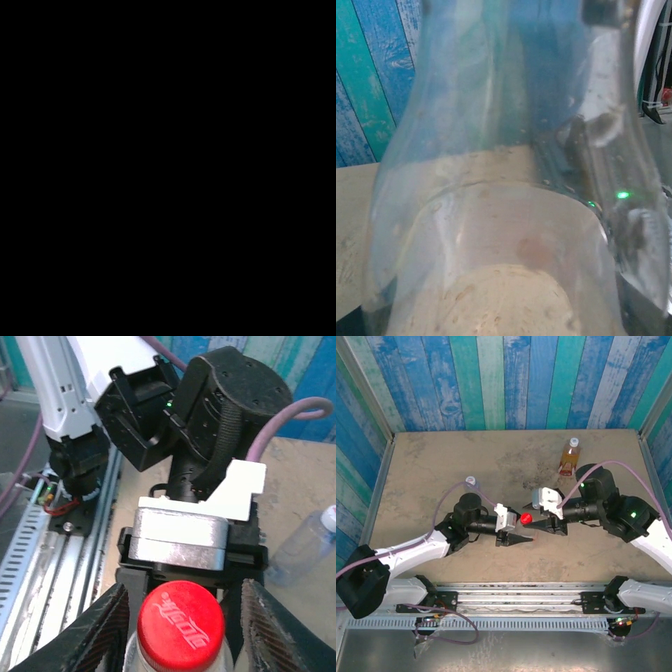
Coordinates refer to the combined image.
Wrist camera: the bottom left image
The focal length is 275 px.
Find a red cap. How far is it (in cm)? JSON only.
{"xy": [181, 623], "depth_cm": 7.9}
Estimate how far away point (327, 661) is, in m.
0.05
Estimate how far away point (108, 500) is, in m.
0.52
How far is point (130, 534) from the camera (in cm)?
18.1
